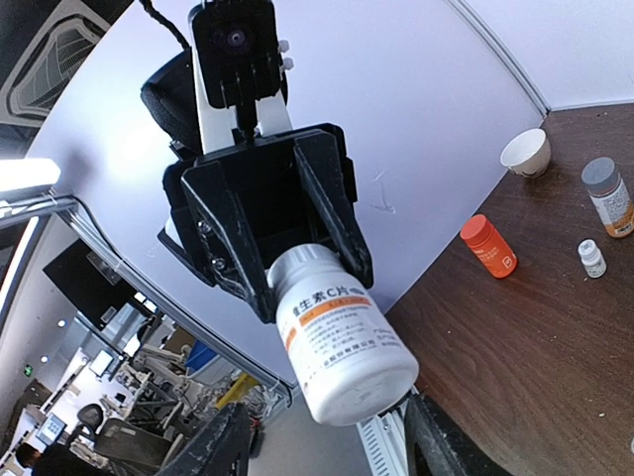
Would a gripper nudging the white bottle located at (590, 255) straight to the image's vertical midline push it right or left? Left.
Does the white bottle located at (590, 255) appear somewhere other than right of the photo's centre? No.
